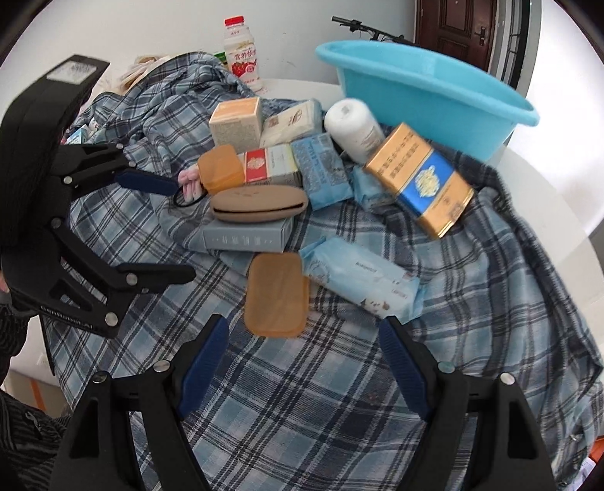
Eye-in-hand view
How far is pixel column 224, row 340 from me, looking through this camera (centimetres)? Roughly 10.4 cm.
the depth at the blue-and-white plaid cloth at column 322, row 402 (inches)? Approximately 5.1 in.
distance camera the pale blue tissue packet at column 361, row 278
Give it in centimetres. I'd estimate 14.4 cm.
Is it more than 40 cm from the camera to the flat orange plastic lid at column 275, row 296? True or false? false
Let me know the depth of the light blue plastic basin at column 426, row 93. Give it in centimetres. I'd say 15.1 cm.
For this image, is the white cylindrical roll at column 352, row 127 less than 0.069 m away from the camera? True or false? false
